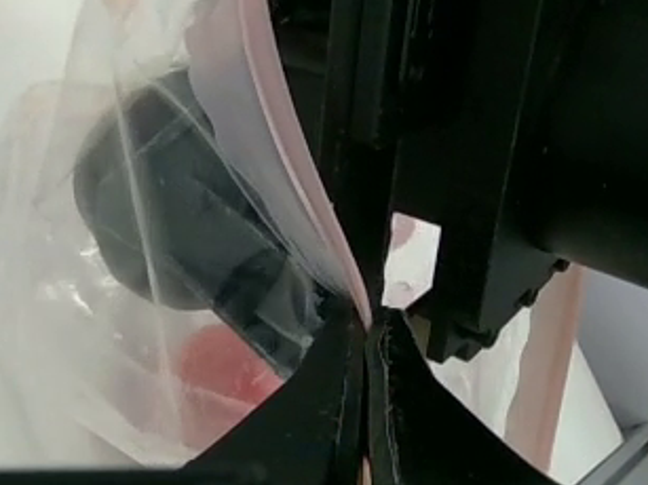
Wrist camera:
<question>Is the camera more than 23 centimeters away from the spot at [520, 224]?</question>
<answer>nope</answer>
